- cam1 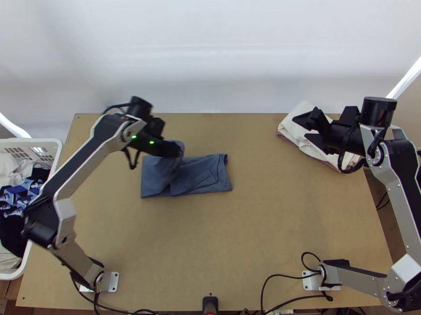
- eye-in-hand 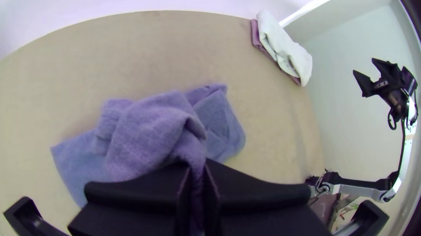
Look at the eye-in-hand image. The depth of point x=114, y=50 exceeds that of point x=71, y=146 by 7.4 centimetres.
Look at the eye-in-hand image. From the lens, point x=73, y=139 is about 16.7 centimetres away.
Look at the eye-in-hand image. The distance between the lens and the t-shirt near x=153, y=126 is 8.4 centimetres.
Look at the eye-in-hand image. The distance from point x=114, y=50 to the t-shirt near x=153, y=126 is 25.2 centimetres.
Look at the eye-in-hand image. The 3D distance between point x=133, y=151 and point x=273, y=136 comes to 41.2 centimetres.
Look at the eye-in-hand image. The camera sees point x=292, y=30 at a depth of 91.3 centimetres.
